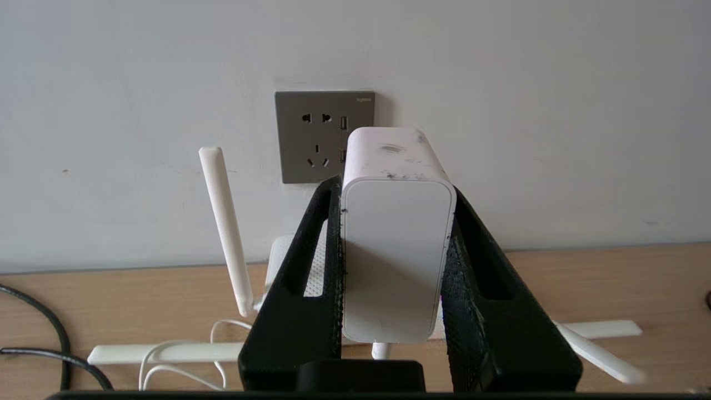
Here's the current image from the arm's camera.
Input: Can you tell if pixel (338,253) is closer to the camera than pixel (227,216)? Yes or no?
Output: yes
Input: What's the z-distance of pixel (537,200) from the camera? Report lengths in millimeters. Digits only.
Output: 415
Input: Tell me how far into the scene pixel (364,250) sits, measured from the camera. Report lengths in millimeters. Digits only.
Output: 101
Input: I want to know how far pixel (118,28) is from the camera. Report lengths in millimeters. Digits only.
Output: 264
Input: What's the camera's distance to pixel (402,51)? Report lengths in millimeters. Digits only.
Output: 298
